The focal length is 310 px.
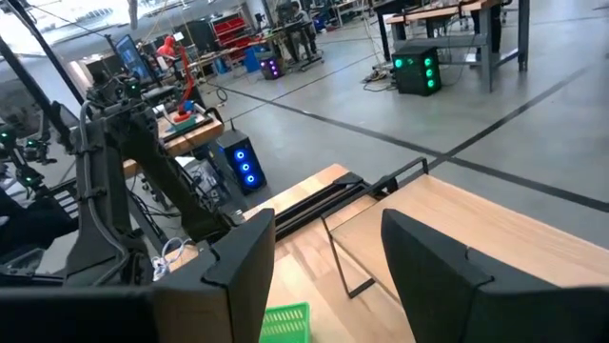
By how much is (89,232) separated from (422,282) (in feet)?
1.167

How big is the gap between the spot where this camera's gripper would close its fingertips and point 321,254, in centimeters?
55.2

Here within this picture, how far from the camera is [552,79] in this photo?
284.4cm

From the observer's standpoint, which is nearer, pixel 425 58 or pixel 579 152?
pixel 579 152

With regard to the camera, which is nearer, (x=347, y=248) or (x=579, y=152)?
(x=347, y=248)

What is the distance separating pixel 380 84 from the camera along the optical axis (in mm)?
4166

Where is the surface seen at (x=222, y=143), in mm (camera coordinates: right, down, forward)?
(-676, -215, 2581)

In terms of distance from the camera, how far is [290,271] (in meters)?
0.625

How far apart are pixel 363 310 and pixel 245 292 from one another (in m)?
0.489

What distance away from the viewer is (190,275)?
0.061 metres

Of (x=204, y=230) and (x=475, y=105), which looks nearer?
(x=204, y=230)

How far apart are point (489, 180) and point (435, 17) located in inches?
77.01

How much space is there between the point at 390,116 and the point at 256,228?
331.4 centimetres

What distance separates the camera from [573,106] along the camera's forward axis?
2378 millimetres

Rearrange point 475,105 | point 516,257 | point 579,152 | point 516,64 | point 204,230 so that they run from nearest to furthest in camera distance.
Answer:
point 516,257
point 204,230
point 579,152
point 475,105
point 516,64

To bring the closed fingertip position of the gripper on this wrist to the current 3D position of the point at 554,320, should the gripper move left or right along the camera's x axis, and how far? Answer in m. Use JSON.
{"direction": "right", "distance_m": 0.024}

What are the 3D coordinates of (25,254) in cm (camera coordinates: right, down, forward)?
(-171.8, 53.0, 189.6)

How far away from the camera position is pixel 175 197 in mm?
569

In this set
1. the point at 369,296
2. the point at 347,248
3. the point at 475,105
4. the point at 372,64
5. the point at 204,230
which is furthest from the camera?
the point at 372,64

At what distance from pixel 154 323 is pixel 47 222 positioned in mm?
2300

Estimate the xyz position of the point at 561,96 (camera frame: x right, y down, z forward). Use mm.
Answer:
(2149, -600, 2544)

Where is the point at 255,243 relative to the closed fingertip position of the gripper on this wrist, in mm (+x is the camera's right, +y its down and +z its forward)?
(-22, 0, -32)

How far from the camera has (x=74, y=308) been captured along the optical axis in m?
0.034

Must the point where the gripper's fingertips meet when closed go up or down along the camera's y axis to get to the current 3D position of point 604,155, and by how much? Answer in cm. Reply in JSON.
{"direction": "up", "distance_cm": 9.8}

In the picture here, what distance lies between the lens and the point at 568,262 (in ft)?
1.029

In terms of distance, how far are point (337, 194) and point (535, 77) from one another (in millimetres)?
3211

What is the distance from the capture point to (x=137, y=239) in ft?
1.091
